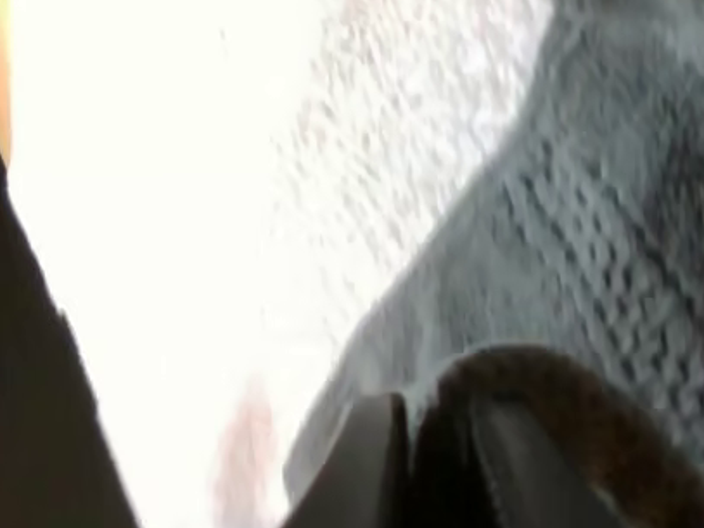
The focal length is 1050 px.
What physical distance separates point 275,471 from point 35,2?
274mm

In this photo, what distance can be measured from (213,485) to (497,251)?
32.4 cm

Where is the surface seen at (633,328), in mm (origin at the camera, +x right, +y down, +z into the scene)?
(48, 11, 178)

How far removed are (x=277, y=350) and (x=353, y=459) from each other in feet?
0.88

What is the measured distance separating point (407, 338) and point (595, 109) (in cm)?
9.8

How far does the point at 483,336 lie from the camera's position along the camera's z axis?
0.713 feet

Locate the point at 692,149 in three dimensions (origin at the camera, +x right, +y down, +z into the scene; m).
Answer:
(0.051, -0.017, 0.156)

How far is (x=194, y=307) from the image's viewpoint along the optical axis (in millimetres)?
440

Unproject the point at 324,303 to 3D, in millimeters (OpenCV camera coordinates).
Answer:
(-8, 12, 312)

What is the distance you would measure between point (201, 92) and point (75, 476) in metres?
0.52

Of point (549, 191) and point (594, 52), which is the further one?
point (549, 191)

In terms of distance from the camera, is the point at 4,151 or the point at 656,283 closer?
the point at 656,283

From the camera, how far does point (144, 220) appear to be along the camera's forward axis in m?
0.47

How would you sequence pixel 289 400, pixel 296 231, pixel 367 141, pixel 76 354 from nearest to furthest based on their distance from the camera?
1. pixel 367 141
2. pixel 296 231
3. pixel 289 400
4. pixel 76 354

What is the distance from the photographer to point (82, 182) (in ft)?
1.84

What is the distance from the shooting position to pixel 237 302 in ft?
1.26

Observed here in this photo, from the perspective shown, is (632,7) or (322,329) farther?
(322,329)

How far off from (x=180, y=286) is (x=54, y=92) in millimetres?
168

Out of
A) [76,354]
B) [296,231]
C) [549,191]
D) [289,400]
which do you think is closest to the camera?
[549,191]

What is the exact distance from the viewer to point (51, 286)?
753mm

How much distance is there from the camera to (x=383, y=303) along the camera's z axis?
26.7cm

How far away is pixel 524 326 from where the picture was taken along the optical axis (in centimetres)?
20.4

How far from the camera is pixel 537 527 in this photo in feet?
0.27
